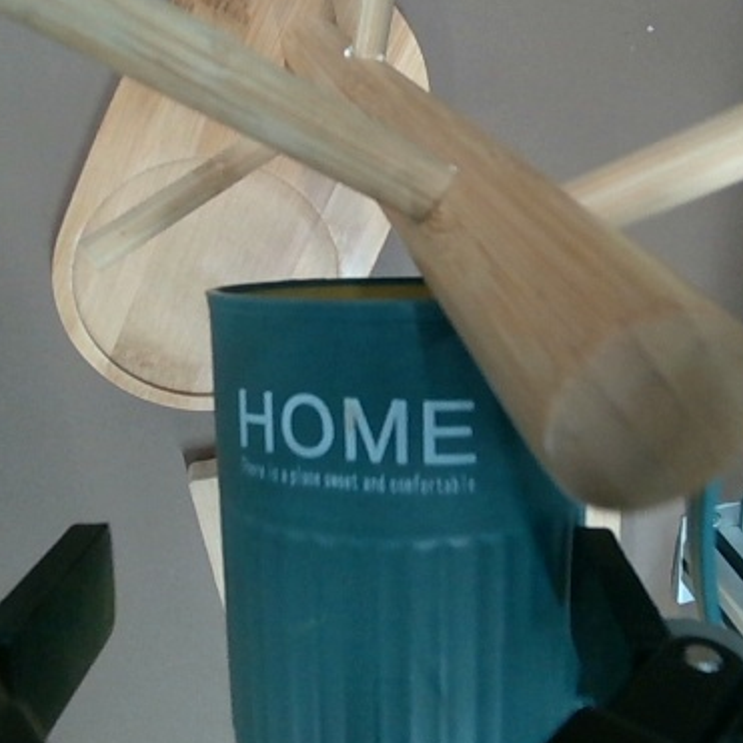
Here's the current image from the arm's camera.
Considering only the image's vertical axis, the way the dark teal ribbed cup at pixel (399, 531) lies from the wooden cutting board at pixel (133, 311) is down.
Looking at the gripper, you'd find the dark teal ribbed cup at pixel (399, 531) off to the right in this shot.
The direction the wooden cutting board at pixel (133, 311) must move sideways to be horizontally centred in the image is right.
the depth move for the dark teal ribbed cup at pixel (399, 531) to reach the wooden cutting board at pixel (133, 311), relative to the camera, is farther
